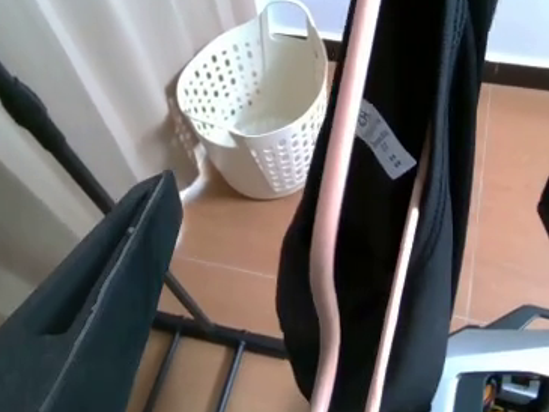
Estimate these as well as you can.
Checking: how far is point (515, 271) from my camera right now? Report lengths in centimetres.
~115.3 centimetres
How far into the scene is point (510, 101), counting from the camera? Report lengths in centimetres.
~142.9 centimetres
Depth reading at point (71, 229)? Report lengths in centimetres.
~95.4 centimetres
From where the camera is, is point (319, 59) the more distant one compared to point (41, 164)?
Yes
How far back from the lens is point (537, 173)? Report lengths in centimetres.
~128.2 centimetres
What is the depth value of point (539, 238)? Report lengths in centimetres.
~118.4 centimetres
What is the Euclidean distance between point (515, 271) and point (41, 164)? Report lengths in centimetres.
~105.5 centimetres
